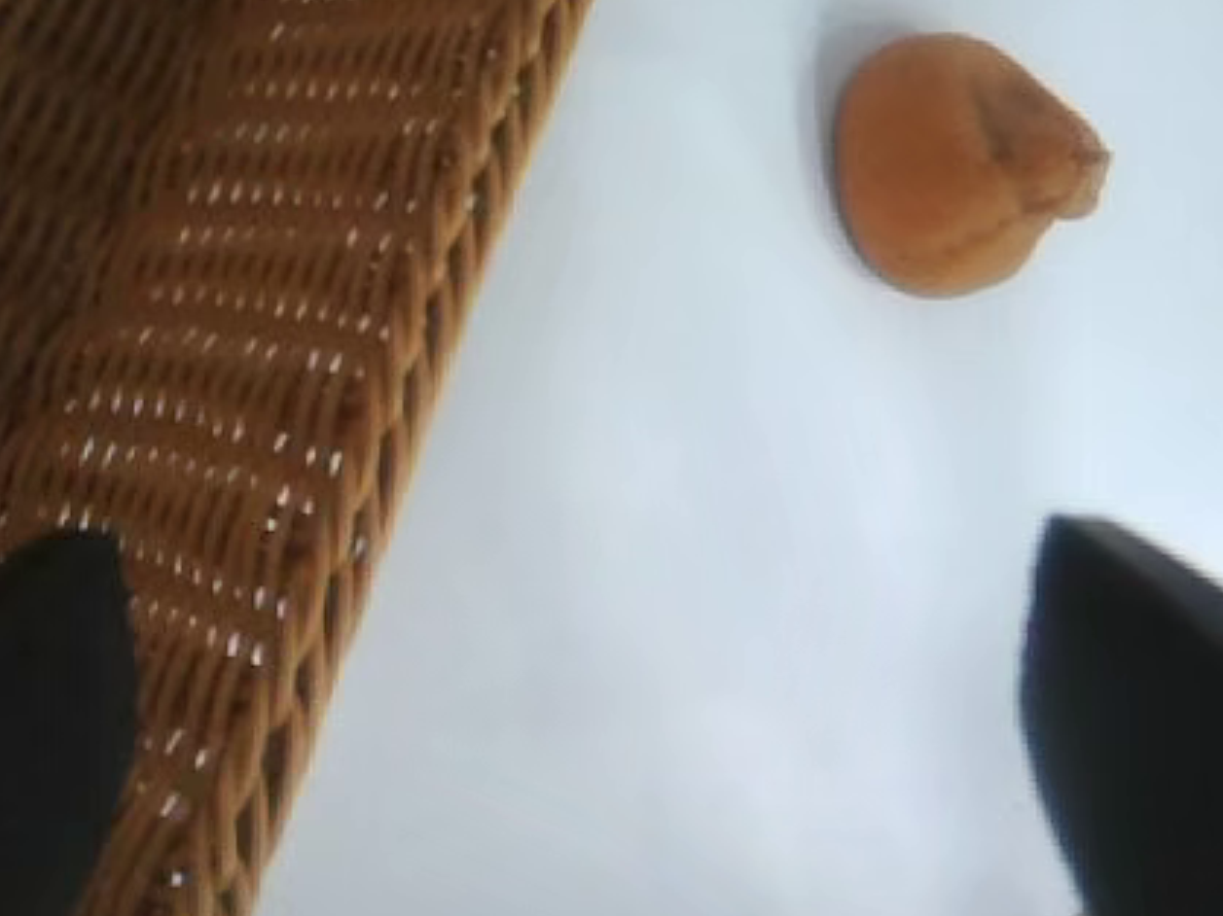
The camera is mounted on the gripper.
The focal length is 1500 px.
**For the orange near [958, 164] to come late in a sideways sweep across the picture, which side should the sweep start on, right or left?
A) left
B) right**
A)

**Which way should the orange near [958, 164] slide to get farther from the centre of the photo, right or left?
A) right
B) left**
A)

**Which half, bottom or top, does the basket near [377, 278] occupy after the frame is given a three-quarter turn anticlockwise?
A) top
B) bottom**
A)

